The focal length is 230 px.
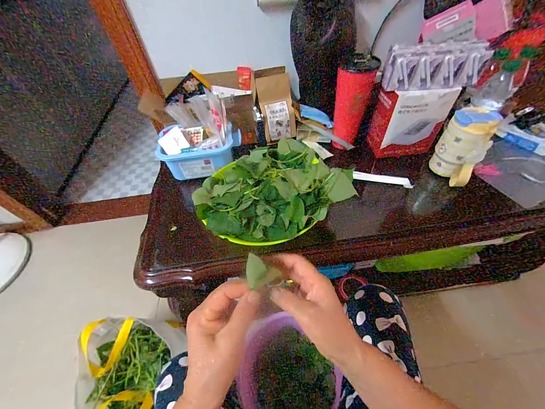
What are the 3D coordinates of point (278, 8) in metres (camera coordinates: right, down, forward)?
(0.017, -0.580, 0.690)

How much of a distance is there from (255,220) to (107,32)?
616mm

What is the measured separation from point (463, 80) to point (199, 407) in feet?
2.459

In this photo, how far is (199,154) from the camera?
58.9 cm

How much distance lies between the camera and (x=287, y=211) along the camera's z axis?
0.442m

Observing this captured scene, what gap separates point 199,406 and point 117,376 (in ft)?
2.028

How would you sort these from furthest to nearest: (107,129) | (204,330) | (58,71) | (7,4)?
(107,129)
(58,71)
(7,4)
(204,330)

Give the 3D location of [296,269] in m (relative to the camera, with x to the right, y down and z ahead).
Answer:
(0.032, 0.086, 0.310)

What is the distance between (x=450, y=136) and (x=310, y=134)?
34.9cm

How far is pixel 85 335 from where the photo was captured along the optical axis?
2.092 feet

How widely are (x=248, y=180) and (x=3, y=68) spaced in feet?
1.549

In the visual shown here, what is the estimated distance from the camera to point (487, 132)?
49.2 centimetres

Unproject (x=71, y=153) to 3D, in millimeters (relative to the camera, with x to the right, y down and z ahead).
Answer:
(-439, -111, 510)

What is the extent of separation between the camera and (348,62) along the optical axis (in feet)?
1.968

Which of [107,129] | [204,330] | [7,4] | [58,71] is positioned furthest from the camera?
[107,129]

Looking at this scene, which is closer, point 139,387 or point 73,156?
point 73,156

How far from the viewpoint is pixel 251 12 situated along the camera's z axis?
71.2 cm

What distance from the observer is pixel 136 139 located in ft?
2.114

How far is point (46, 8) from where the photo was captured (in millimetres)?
479

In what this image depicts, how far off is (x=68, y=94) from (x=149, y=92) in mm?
214

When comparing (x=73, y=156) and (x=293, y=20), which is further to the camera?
(x=293, y=20)

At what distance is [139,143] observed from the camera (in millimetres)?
641

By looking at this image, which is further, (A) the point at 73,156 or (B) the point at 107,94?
(B) the point at 107,94
